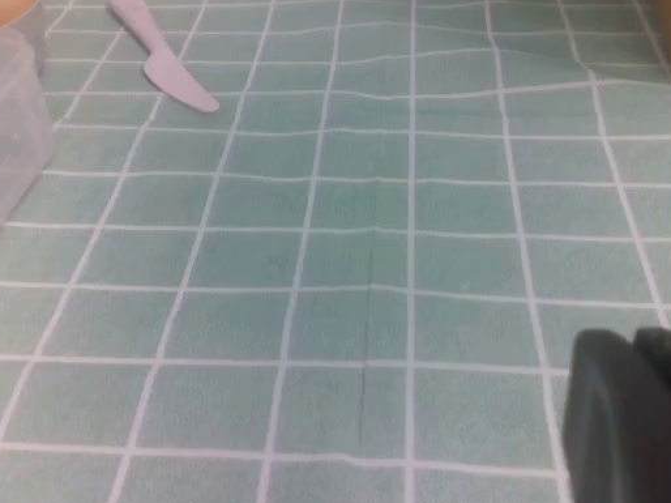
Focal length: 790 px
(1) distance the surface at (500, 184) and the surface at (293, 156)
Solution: Looks like 0.104 m.
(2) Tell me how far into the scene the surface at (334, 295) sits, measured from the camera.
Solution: Looks like 0.322 m.
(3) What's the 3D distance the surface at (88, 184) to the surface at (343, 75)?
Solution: approx 0.160 m
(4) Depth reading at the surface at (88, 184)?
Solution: It's 0.390 m away.
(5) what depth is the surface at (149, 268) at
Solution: It's roughly 0.342 m from the lens.
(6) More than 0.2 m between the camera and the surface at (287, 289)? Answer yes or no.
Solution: Yes
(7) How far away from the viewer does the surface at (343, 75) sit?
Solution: The depth is 0.457 m.
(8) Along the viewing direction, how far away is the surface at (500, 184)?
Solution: 0.371 m or so.
